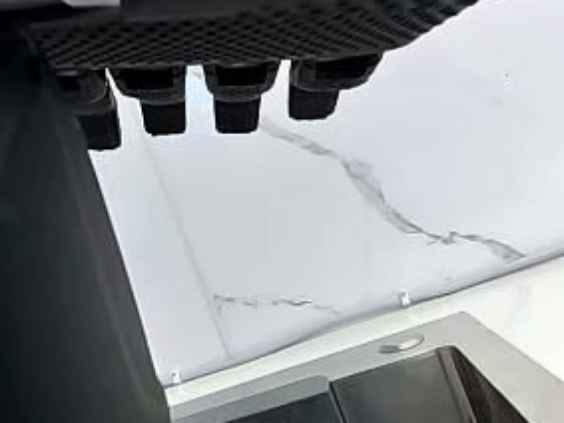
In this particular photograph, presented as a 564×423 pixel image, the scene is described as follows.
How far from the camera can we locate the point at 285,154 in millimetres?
519

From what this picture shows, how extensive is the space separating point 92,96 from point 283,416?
10.84 inches

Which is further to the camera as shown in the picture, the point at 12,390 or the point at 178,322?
the point at 178,322

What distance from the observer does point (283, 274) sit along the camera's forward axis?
20.38 inches

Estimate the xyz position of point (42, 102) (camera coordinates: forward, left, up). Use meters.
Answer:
(0.059, 0.024, 0.011)

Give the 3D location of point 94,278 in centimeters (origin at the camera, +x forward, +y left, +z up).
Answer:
(6.3, 2.0, -0.7)

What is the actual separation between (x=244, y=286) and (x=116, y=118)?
0.401m

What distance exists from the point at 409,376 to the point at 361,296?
0.515 feet

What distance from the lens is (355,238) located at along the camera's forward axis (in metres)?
0.513

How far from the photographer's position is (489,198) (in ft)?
1.654

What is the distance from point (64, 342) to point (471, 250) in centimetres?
47.9

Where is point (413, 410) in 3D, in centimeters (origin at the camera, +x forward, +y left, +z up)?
(35.2, -7.4, -11.4)

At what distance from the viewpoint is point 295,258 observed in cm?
51.7

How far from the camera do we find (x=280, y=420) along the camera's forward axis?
1.138ft

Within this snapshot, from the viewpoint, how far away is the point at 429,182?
50.8cm

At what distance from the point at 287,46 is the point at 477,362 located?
273mm

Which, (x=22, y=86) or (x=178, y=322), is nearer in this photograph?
(x=22, y=86)

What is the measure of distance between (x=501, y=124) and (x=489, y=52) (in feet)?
0.188

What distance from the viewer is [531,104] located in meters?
0.503

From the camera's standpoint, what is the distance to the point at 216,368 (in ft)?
1.717
